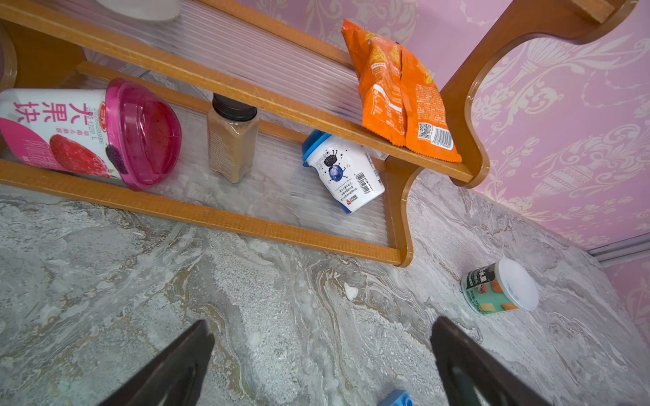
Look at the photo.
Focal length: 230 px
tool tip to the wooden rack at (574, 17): 0.289 metres
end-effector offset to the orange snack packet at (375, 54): Right by 0.050 metres / up by 0.106 metres / forward by 0.187 metres
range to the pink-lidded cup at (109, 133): 0.197 metres
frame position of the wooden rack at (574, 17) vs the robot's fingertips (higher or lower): Higher
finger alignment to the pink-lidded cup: Left by 0.184 metres / up by 0.047 metres
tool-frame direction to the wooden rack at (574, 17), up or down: Up
